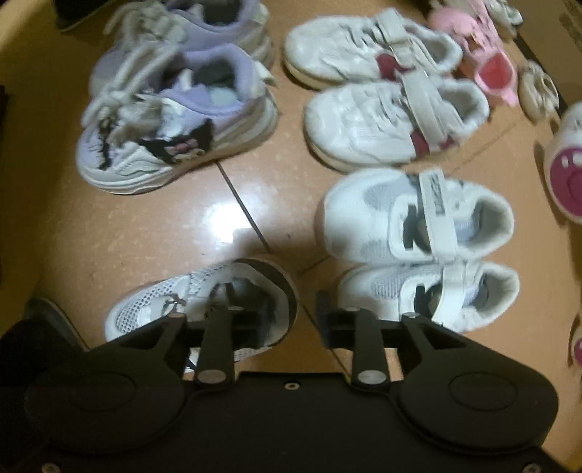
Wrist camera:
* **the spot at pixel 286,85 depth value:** 8.5 in
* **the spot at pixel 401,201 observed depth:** 6.9 in
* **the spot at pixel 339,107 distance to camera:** 7.5 in
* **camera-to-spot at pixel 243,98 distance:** 5.8 in
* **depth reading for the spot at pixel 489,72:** 7.4 in
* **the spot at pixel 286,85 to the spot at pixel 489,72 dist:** 8.5 in
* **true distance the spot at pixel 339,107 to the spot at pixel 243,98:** 3.1 in
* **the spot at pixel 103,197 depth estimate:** 7.9 in
